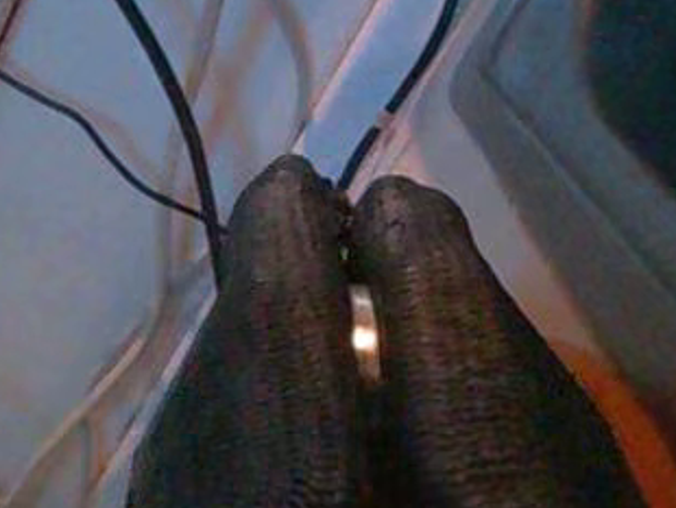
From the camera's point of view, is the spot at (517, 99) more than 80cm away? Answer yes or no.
no
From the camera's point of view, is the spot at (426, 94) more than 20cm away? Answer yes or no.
yes
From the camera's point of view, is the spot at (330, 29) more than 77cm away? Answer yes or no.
no
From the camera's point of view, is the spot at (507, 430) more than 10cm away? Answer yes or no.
no
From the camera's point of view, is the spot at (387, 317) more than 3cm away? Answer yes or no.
yes
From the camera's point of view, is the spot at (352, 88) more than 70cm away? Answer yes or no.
no
